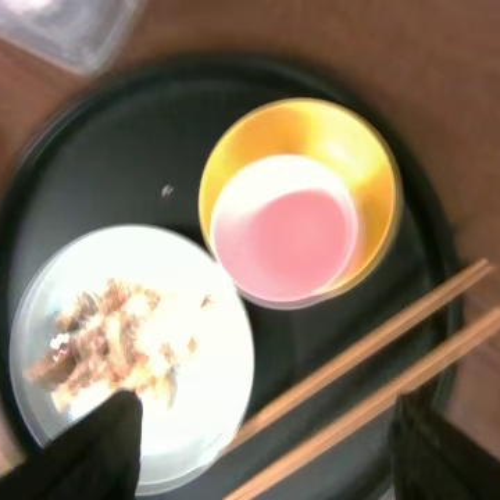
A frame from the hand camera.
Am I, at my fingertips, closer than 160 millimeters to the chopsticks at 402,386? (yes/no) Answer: no
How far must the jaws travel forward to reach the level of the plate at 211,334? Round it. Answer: around 20 centimeters
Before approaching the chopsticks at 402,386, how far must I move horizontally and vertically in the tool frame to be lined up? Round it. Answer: 9 centimeters right, 13 centimeters down
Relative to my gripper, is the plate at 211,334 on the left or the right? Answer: left
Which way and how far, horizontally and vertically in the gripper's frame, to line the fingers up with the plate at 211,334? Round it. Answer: 4 centimeters left, 12 centimeters down
